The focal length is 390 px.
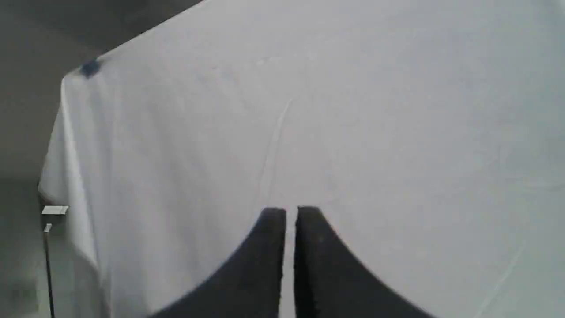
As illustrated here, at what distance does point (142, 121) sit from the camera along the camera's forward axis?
578 mm

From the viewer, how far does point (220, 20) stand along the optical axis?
561 millimetres

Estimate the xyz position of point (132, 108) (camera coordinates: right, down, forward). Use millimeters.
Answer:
(-222, -60, 586)

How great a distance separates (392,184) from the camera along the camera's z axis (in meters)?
0.45

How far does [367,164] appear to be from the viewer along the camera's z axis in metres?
0.47

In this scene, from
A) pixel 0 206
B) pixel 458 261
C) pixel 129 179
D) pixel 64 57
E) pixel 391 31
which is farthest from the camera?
pixel 64 57

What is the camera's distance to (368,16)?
0.50 meters

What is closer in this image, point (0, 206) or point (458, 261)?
point (458, 261)

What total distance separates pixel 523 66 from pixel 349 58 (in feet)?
0.63

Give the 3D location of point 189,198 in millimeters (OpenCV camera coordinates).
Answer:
(-127, 67, 536)

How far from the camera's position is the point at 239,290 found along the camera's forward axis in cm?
7.1

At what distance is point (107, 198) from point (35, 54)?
41.2 centimetres

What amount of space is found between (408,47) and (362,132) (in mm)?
116

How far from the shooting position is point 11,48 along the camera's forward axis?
2.505ft

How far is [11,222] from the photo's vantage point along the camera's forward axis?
2.148ft

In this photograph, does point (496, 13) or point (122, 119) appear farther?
point (122, 119)

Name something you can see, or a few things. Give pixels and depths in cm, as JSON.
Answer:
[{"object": "white draped cloth", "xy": [309, 111], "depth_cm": 50.1}]

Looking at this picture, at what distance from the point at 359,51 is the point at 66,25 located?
0.69 meters
